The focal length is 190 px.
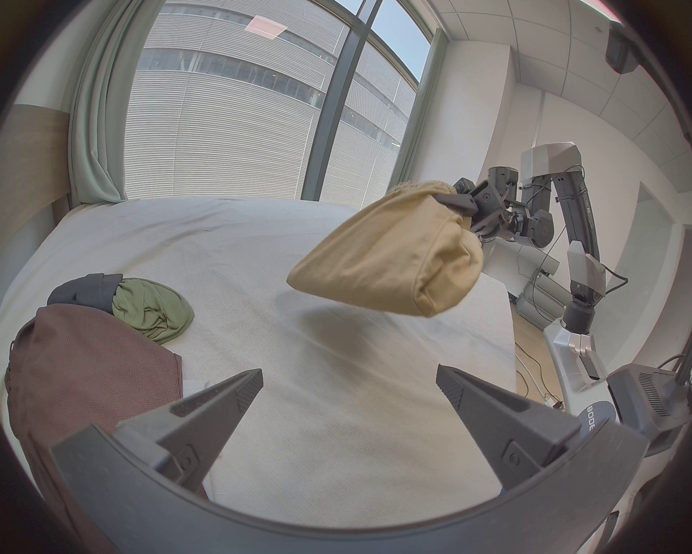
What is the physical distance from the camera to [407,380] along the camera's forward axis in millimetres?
254

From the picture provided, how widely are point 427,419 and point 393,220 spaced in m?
0.262

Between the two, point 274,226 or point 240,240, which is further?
point 274,226

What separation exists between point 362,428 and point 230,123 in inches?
56.64

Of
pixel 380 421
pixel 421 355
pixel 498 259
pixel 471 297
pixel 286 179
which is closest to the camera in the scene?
pixel 380 421

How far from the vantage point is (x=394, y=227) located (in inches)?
7.97

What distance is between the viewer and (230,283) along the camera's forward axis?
324mm

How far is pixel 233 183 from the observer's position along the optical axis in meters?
1.030

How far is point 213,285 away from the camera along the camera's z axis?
305 mm

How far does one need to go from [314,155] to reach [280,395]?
1585 millimetres

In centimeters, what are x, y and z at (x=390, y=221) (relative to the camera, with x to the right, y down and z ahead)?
(5.1, -6.4, 20.7)

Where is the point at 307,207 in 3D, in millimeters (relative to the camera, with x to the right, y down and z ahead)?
(-236, -433, 1107)

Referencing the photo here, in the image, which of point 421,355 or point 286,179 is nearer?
point 421,355

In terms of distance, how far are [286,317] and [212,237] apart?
14.28 inches

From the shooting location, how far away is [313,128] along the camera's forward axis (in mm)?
1214

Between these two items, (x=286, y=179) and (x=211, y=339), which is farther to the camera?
(x=286, y=179)

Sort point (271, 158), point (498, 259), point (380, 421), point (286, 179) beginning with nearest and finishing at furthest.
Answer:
point (380, 421) < point (271, 158) < point (286, 179) < point (498, 259)

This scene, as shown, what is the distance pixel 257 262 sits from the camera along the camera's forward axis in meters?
0.414

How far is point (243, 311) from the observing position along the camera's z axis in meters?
0.280

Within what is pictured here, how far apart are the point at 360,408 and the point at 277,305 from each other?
0.694ft

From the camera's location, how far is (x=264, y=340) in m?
0.248

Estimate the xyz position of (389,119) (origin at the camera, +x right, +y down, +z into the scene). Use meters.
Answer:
(0.429, -1.567, 1.477)

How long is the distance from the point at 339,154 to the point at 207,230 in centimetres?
132.6
